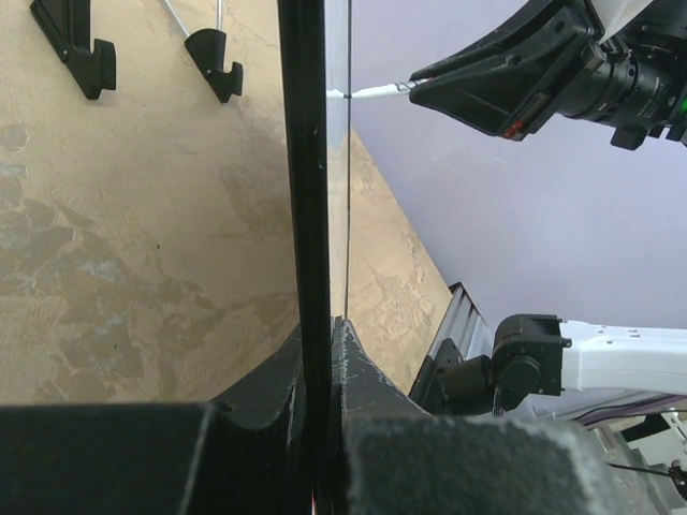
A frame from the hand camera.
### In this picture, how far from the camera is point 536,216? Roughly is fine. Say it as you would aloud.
sixty-nine centimetres

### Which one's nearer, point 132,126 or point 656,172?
point 132,126

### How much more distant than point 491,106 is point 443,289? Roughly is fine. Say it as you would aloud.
thirty-seven centimetres

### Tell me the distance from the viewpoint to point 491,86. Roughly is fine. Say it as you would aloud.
thirty-two centimetres

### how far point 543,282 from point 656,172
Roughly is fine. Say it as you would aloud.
twenty-three centimetres

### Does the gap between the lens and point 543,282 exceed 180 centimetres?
no

